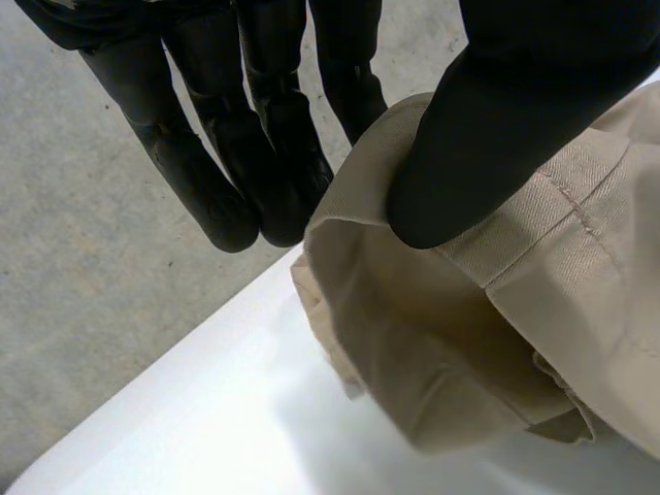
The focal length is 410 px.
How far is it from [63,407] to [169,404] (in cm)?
21.4

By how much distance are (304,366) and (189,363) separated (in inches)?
8.18

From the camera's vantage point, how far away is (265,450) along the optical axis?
33.4cm

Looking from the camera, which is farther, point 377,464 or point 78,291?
point 78,291

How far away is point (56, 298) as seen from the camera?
54.5cm

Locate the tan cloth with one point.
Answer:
(536, 310)

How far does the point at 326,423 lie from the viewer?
32.4 cm

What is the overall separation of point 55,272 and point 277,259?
31.1cm

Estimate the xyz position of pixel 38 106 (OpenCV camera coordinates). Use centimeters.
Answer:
(-37.2, -18.4, 51.1)

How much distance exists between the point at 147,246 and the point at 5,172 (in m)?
0.189

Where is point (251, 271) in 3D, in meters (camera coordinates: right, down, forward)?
(-0.128, 0.033, 0.652)

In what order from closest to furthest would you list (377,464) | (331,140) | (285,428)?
1. (377,464)
2. (285,428)
3. (331,140)

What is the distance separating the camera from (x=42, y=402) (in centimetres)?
55.3

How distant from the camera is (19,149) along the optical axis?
1.668ft

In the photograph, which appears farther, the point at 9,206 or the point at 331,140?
the point at 331,140

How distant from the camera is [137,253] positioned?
22.78 inches

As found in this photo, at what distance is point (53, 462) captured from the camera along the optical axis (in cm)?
51.4

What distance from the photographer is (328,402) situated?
1.124 ft
